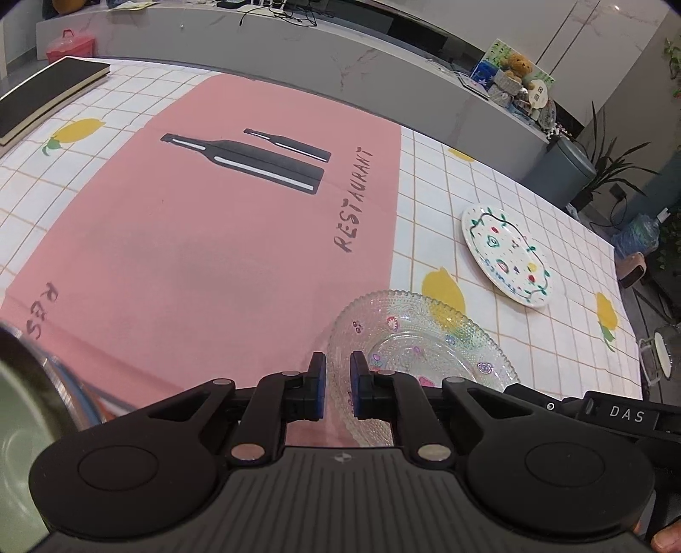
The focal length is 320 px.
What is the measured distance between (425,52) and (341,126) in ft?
4.474

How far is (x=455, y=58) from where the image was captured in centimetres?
123.4

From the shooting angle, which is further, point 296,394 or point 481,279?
point 481,279

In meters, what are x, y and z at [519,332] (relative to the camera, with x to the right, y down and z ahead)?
(0.183, 0.049, 0.287)

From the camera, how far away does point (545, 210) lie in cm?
46.3

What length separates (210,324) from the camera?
195mm

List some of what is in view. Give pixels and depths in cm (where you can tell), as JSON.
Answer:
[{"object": "clear glass plate", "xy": [426, 353]}, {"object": "pink placemat", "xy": [192, 238], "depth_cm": 22.2}]

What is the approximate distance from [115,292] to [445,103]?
1438mm

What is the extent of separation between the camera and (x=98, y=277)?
180mm

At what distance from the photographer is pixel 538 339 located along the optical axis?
0.958 feet

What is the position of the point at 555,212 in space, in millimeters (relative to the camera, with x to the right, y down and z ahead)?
(392, -133, 476)

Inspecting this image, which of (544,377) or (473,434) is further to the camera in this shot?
(544,377)

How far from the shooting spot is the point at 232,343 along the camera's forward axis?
193 millimetres

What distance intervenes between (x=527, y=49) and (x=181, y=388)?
1.805 m

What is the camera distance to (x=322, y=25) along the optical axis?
1.060 metres

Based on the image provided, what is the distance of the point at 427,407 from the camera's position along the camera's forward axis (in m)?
0.080

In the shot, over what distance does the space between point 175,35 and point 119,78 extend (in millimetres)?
1188

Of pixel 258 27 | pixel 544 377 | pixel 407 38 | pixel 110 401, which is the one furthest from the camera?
pixel 407 38
